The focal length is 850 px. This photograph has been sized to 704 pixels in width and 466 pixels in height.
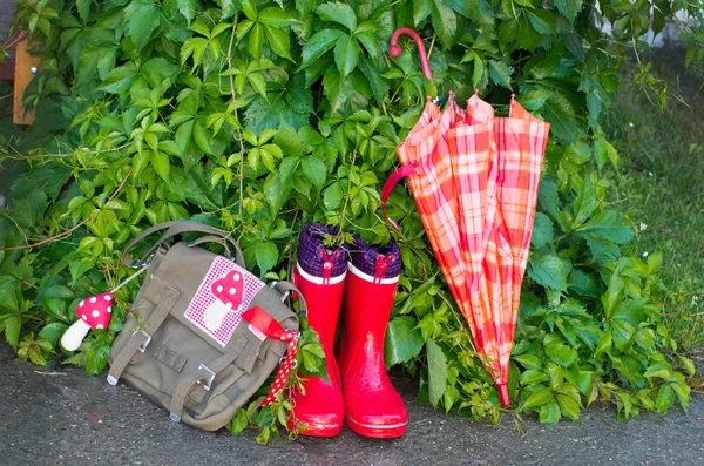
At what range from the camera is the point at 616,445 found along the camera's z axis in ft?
7.54

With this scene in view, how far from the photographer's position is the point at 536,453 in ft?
7.26

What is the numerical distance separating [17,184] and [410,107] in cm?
122

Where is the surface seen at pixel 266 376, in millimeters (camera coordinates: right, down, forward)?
(-211, 356, 2104)

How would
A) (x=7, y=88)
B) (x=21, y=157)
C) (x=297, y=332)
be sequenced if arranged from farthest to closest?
(x=7, y=88)
(x=21, y=157)
(x=297, y=332)

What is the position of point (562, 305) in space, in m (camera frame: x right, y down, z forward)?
(0.64, 0.22, 2.56)

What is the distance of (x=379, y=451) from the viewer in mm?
2150

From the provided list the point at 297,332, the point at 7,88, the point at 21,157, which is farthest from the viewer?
the point at 7,88

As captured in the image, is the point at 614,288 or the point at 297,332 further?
the point at 614,288

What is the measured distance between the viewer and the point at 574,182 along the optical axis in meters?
2.69

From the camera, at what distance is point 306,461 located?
2053mm

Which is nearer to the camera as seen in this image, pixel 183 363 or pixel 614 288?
pixel 183 363

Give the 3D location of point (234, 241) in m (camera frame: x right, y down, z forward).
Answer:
(-0.31, 0.02, 2.22)

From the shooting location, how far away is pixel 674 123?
470 centimetres

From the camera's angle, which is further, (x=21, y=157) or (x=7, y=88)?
(x=7, y=88)

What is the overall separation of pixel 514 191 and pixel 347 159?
464 mm

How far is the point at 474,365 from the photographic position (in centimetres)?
238

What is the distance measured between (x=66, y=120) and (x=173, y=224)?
62cm

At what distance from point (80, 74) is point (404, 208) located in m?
0.99

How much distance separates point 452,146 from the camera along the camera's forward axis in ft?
7.27

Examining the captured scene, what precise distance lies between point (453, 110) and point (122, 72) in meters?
0.91

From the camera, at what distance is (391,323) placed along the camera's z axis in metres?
2.38

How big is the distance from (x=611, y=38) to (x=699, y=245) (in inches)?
39.8
